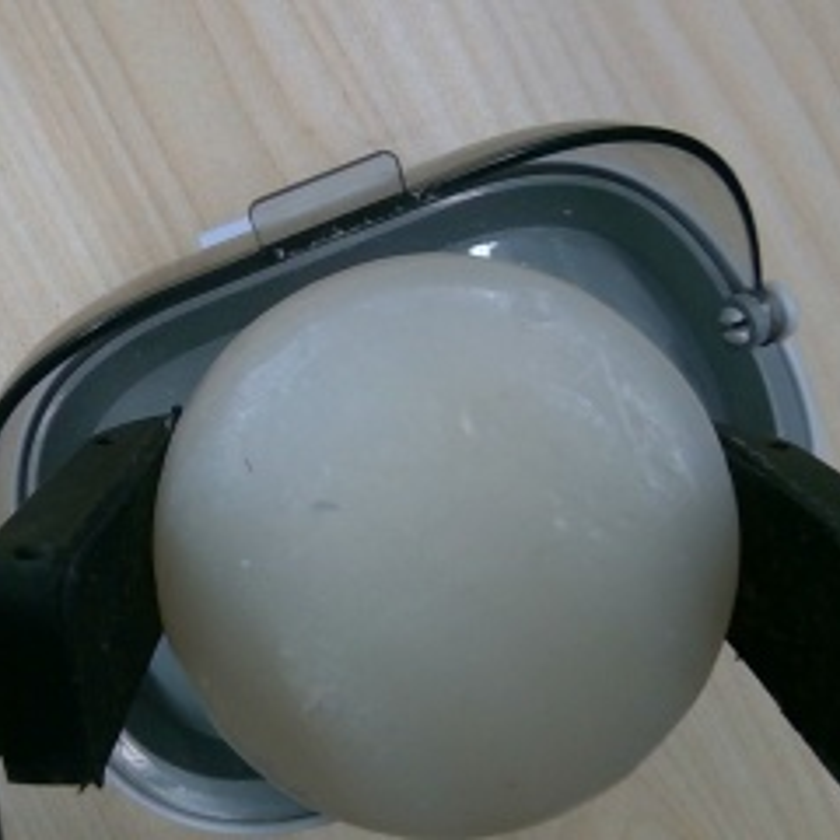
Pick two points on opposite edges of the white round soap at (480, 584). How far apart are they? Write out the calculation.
Real size: about 6.1 cm
Edges: (237, 340), (647, 751)
Size in pixels = sqrt((647 - 237)^2 + (751 - 340)^2) = 581 px
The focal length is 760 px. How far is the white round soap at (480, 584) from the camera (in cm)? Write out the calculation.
Depth = focal length * real size / size in pixels = 760 * 6.1 / 581 = 8.0 cm
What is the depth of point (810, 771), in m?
0.18
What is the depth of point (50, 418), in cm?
12.1
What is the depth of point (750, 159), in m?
0.17
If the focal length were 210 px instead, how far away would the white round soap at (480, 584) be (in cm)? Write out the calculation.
Depth = focal length * real size / size in pixels = 210 * 6.1 / 581 = 2.2 cm
